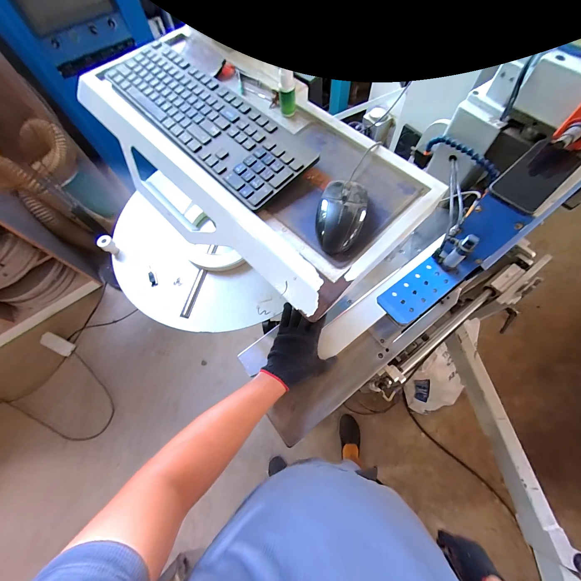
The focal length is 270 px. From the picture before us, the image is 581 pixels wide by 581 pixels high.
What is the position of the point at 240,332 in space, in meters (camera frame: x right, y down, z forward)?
(-0.281, 0.234, 1.484)

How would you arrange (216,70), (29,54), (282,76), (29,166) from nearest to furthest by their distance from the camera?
(282,76)
(216,70)
(29,54)
(29,166)

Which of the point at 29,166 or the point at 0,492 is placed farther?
the point at 0,492

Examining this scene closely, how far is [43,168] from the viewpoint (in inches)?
44.75

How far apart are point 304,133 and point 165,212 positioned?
25.6 cm

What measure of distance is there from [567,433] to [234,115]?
2.04 metres

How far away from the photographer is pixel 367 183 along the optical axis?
0.38m

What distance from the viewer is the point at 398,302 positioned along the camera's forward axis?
0.55 meters

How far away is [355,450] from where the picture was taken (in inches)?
48.66

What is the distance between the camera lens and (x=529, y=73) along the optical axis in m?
0.45

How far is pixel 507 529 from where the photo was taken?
1.09 metres

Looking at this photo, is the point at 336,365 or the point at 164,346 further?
the point at 164,346

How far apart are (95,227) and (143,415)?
1.03 metres

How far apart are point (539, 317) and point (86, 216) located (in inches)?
108.69

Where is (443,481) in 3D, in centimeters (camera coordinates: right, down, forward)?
(70.3, 87.6, 121.5)

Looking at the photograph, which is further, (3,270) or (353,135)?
(3,270)

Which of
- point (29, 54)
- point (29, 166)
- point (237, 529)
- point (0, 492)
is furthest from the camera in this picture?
point (0, 492)

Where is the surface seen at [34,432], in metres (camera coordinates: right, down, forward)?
(-1.295, 0.720, 1.343)

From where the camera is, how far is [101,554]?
0.23 m

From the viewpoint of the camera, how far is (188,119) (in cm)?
41.9

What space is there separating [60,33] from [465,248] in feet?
4.41

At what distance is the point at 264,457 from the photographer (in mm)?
1292

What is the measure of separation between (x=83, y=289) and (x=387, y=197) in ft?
6.05
